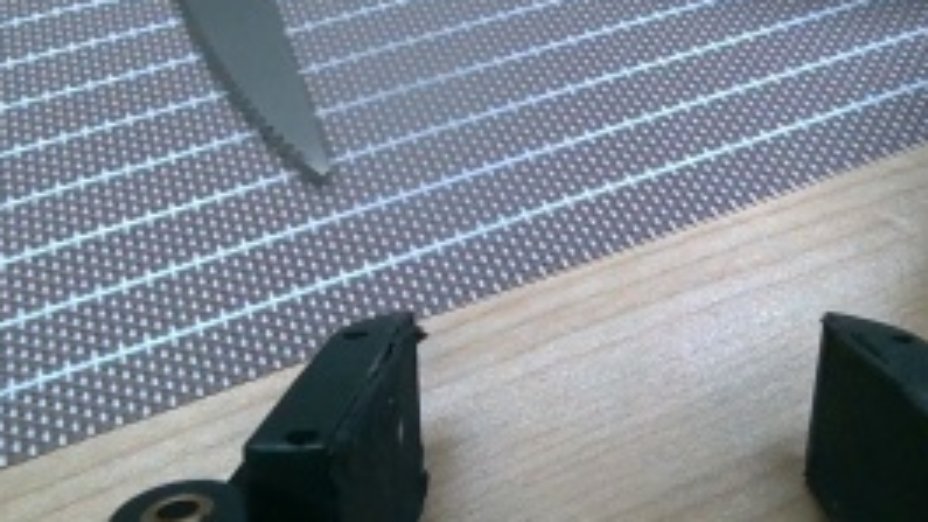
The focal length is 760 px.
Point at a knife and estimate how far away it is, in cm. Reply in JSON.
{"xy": [218, 15], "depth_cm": 15.3}
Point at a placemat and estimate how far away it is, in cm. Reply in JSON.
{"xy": [597, 71], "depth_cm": 14.7}
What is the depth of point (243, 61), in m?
0.15
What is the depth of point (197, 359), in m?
0.12
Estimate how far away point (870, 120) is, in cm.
14.1
